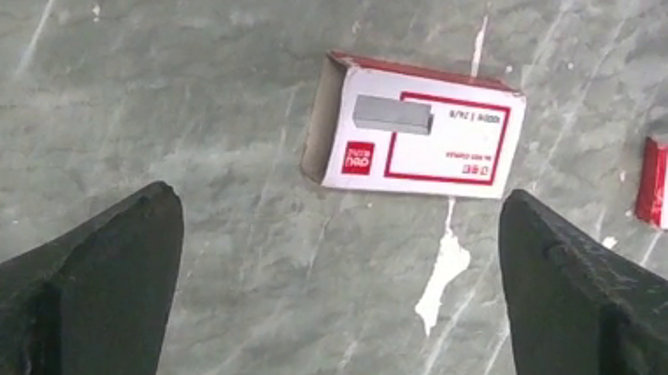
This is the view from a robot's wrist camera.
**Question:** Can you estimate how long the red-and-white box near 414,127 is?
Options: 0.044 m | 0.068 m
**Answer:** 0.068 m

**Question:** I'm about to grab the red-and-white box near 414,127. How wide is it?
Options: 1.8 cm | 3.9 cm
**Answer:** 3.9 cm

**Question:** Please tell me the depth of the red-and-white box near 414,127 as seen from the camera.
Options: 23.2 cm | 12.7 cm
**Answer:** 23.2 cm

